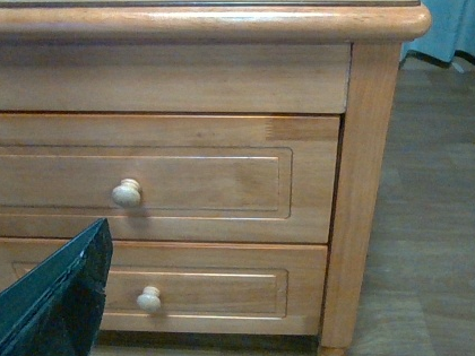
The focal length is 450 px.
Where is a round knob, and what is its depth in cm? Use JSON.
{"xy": [127, 194], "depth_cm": 40.6}
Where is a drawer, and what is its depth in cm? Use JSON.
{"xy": [249, 180], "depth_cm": 41.1}
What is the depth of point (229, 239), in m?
0.450
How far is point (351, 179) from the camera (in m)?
0.404
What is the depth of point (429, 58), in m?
1.485
